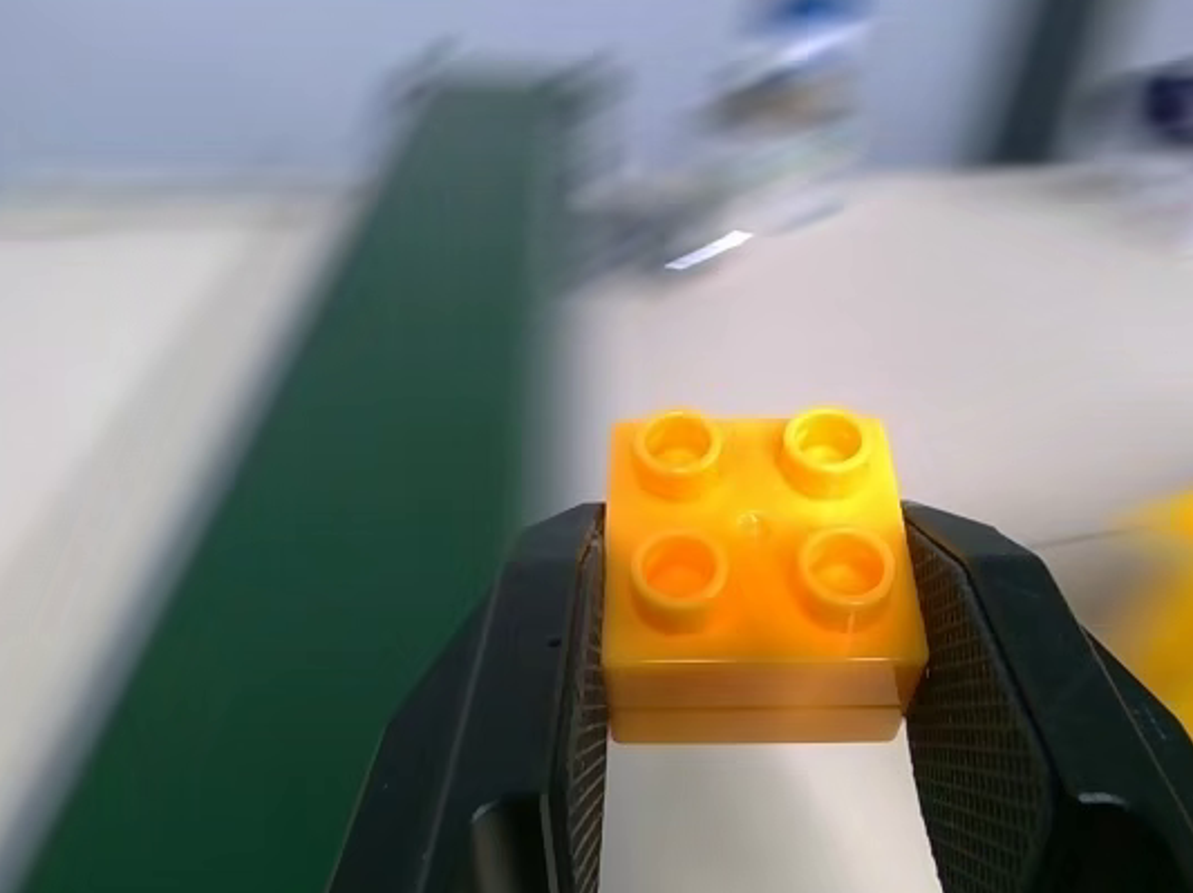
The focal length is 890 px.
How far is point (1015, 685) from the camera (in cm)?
6.6
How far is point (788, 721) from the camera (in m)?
0.09
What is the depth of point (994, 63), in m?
0.80
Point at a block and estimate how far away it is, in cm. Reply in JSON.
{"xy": [757, 553], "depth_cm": 8.9}
